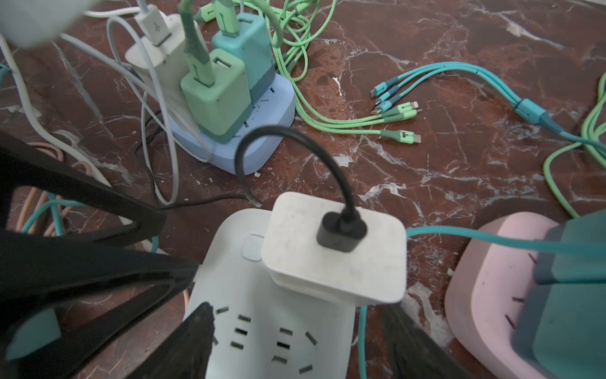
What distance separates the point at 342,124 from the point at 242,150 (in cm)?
16.3

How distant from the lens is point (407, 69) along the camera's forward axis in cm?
24.6

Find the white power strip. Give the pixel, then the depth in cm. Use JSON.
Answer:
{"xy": [262, 327], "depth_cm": 12.3}

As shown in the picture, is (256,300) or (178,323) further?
(178,323)

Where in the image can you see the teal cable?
[476, 234]

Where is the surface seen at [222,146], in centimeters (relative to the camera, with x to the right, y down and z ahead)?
(-5.8, -3.3, 17.2)

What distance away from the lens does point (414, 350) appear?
0.224ft

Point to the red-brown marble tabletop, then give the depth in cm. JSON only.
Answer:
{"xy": [426, 147], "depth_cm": 20.4}

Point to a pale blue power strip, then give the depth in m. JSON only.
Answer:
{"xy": [283, 105], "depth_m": 0.190}

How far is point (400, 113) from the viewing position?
8.34 inches

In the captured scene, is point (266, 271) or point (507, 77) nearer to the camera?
point (266, 271)

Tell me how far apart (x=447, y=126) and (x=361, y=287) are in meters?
0.21

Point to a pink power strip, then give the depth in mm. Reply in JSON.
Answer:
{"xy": [475, 279], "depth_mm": 132}

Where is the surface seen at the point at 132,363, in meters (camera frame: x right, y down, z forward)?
(-0.109, 0.108, 0.142)

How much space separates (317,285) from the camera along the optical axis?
81 millimetres

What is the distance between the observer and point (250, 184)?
19.3 cm

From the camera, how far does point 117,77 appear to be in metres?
0.25

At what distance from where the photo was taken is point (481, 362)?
133mm

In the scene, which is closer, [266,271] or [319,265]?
[319,265]

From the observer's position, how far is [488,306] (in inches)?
4.91

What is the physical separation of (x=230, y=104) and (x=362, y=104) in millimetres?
143

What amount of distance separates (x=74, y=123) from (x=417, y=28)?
41.3cm
